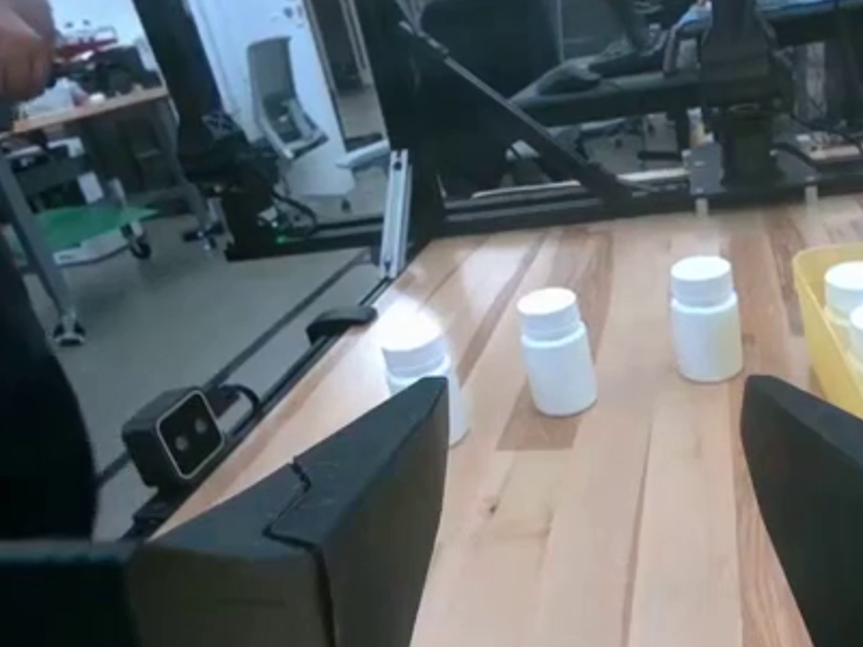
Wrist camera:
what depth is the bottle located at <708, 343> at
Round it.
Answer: 42 cm
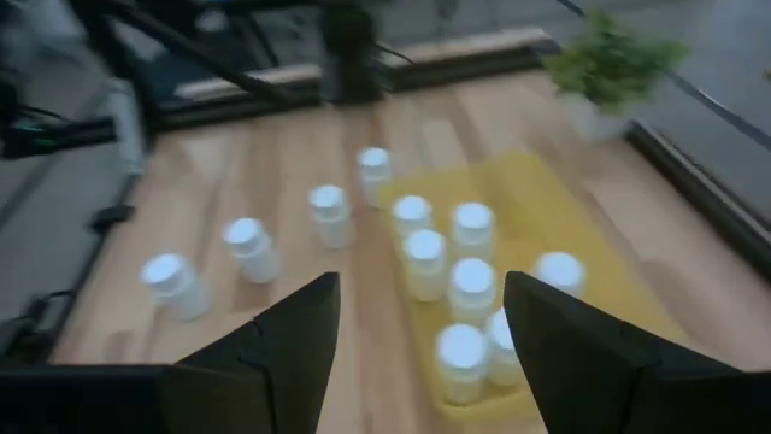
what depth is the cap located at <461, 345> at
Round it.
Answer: 29 cm
